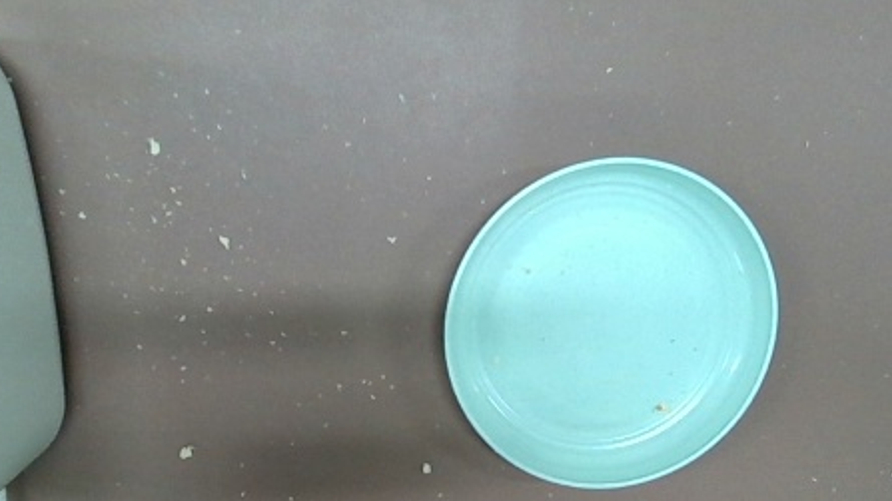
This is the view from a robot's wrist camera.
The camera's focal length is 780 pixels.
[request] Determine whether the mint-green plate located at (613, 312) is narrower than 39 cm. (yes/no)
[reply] yes
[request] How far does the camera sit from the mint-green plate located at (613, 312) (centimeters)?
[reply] approximately 47.1 cm
